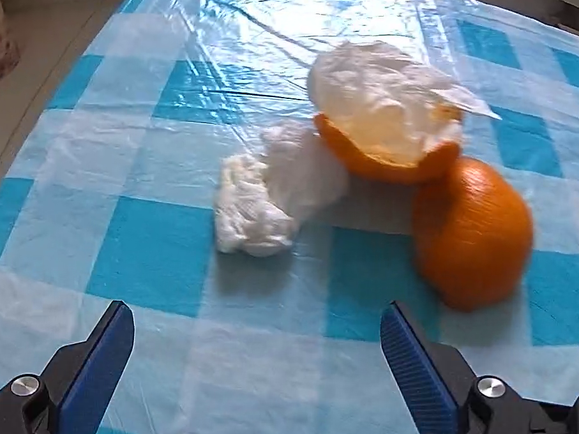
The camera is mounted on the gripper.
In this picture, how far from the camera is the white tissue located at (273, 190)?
Maybe 18.1 cm.
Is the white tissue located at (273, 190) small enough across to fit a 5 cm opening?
No
